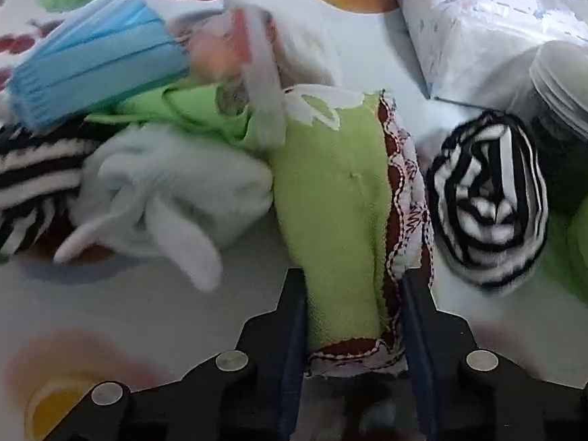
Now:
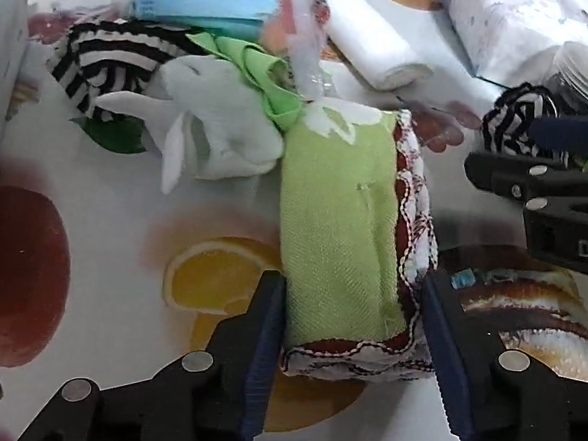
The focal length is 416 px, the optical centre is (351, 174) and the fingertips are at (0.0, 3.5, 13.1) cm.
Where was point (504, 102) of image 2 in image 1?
[455, 143]
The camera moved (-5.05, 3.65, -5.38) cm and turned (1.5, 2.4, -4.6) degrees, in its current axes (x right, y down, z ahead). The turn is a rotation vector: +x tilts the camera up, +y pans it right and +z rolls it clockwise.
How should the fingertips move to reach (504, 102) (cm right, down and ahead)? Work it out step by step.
Match in image 1: (455, 143)
Lens distortion: too large to triangulate
Depth ≈ 22.4 cm
Right of the camera ≈ 8.7 cm
Down from the camera ≈ -4.1 cm
From the fingertips = (right, down, depth) − fingertips = (8.7, -4.1, 22.4) − (0.0, 3.5, 13.1) = (8.7, -7.6, 9.3) cm
If I closed now, would that point be between the fingertips? no
